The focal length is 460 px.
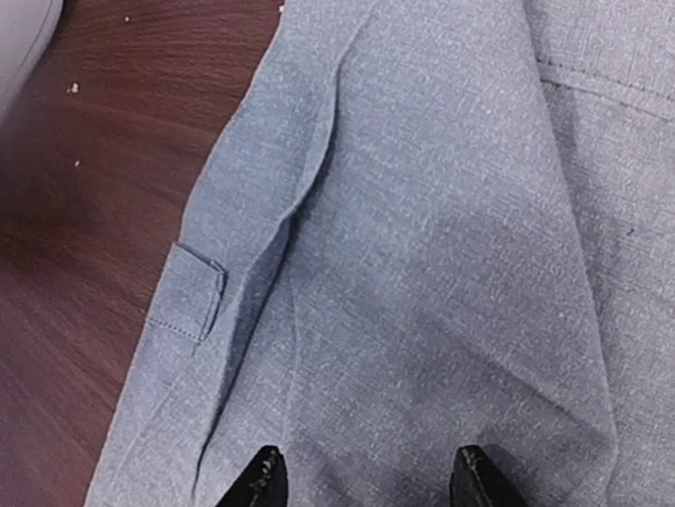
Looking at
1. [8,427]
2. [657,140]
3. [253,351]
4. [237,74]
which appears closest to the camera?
[657,140]

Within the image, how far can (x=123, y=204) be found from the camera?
0.566 ft

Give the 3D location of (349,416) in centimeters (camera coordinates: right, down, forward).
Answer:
(0.3, 4.0, 11.0)

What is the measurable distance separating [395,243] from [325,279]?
0.071 ft

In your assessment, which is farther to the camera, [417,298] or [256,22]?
[256,22]

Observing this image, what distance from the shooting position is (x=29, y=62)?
241mm

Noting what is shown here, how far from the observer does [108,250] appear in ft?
0.562

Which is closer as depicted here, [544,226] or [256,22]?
[544,226]

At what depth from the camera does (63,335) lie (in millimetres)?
176

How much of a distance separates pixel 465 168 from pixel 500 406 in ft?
0.182

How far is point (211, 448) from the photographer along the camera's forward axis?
12.4 cm

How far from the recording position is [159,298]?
0.149m

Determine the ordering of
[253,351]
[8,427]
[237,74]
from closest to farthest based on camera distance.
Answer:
[253,351]
[237,74]
[8,427]

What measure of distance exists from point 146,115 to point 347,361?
0.443 feet

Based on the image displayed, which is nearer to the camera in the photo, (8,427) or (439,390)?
(439,390)

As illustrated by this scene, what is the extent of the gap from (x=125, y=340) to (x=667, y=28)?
0.203 metres

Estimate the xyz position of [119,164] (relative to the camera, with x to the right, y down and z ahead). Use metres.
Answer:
(-0.093, -0.036, 0.180)

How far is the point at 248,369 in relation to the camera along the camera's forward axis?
12.6 centimetres

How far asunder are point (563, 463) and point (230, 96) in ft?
0.506

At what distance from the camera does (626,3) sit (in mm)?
98

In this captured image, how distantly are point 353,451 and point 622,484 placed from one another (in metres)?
0.065

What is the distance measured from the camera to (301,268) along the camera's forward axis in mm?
125

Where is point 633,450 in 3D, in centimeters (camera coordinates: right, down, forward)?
(6.6, 4.6, 8.4)
